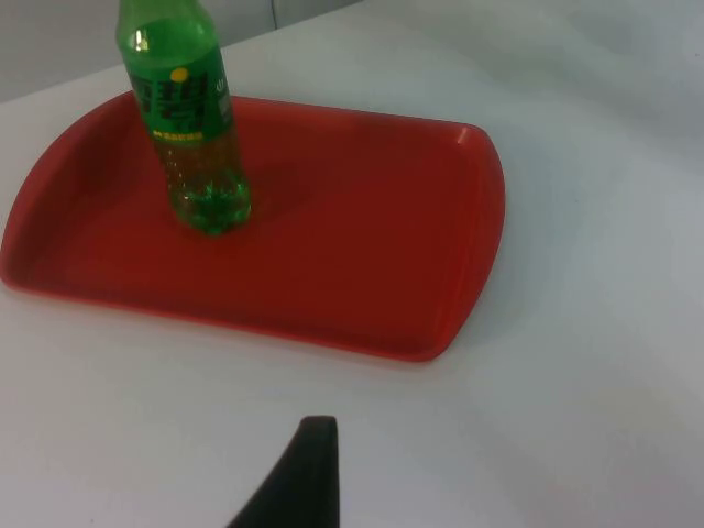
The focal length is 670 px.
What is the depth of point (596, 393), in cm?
44.3
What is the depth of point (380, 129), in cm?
61.1
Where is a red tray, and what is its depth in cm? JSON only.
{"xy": [365, 252], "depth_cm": 52.5}
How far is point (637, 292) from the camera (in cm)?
49.6
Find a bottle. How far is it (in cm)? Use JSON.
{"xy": [167, 39], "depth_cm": 42.3}
